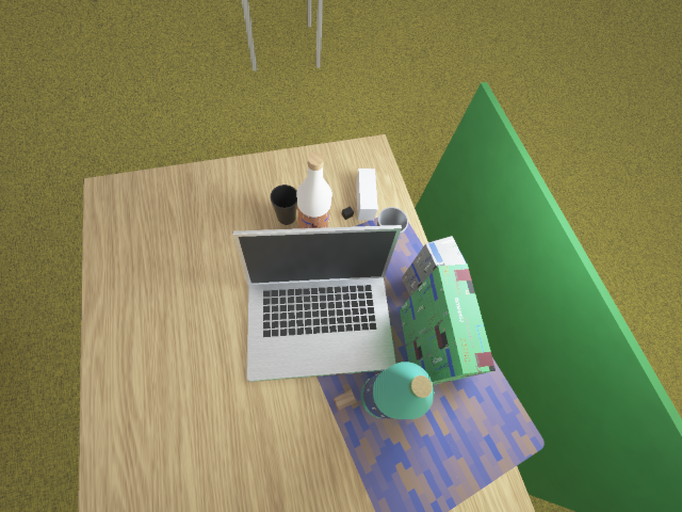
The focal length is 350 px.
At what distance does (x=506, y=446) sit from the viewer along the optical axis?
2.528ft

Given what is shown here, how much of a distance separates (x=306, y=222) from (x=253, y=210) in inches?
8.30

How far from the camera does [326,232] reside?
0.71m

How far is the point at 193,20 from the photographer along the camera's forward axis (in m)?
2.23

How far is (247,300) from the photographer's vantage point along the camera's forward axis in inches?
33.50

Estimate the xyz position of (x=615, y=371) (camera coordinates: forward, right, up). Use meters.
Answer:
(0.785, 0.608, -0.256)

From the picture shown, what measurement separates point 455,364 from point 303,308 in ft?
1.27

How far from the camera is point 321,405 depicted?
77.1 cm

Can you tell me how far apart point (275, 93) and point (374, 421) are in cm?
187.3

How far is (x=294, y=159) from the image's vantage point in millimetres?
1032

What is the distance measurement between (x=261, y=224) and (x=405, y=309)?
0.43 meters

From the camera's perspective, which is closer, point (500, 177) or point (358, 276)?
point (358, 276)

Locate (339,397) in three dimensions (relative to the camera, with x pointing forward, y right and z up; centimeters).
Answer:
(74.6, -0.3, -29.7)

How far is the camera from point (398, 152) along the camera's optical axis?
1947 millimetres

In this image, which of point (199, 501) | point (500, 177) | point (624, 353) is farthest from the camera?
point (500, 177)

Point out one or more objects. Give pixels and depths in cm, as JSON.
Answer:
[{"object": "block", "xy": [367, 194], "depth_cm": 93.4}, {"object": "bottle", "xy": [313, 196], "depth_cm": 73.5}, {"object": "laptop", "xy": [317, 301], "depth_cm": 85.1}, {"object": "box", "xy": [447, 326], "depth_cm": 59.7}]

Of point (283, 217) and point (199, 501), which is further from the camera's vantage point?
point (283, 217)

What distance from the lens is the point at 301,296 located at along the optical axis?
2.802ft
